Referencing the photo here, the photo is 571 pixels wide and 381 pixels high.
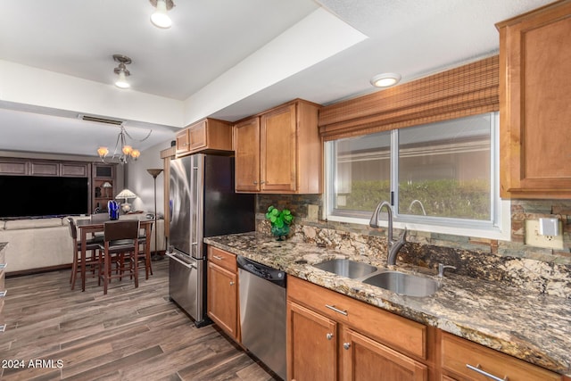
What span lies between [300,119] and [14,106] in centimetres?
250

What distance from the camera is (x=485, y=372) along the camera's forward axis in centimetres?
97

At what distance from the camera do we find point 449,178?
1.75 metres

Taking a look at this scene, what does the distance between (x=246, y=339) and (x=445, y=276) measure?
5.11ft

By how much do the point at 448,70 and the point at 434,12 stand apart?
59 cm

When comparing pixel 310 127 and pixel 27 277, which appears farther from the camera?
pixel 27 277

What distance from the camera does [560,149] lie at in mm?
1057

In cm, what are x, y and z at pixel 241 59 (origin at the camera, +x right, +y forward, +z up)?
(-37, 224, 109)

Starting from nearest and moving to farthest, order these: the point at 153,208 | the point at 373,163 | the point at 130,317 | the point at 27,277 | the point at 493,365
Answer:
1. the point at 493,365
2. the point at 373,163
3. the point at 130,317
4. the point at 27,277
5. the point at 153,208

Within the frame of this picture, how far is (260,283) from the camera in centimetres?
202

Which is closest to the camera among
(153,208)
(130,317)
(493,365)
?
(493,365)

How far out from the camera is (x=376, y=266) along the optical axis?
5.85ft

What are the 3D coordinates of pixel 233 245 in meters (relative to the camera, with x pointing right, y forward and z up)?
(-0.46, 2.38, -0.49)

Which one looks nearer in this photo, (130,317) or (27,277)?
(130,317)

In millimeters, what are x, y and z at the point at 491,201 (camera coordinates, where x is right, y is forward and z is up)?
(1189, 1562, -62)

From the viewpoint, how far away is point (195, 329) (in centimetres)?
267

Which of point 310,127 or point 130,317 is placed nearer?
point 310,127

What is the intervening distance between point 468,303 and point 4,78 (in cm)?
356

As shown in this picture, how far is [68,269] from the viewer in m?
4.64

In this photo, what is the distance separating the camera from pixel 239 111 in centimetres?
255

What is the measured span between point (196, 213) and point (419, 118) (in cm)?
210

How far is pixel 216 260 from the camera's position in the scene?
2562mm

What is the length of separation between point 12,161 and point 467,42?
1035 cm
